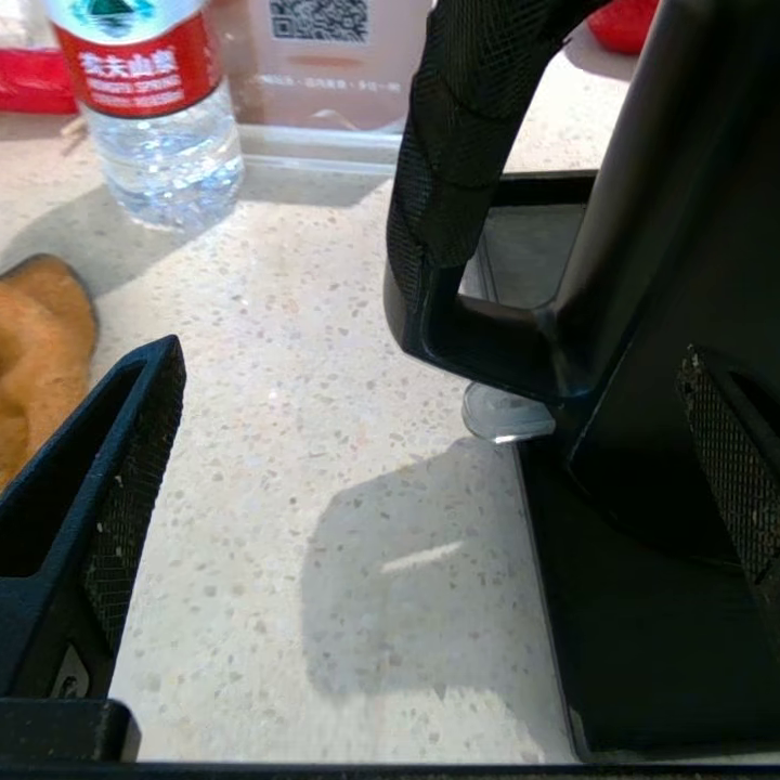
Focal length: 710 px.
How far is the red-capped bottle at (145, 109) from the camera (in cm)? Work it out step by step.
Actual size ≈ 6.0 cm
Edge pixels: (88, 124), (228, 88)
Size in pixels = sqrt((228 - 88)^2 + (124 - 88)^2) = 145 px
Distance = focal length * actual size / size in pixels = 710 * 6.0 / 145 = 29.4 cm
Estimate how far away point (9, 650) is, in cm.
6.8
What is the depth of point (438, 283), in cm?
17.1
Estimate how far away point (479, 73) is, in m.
0.131
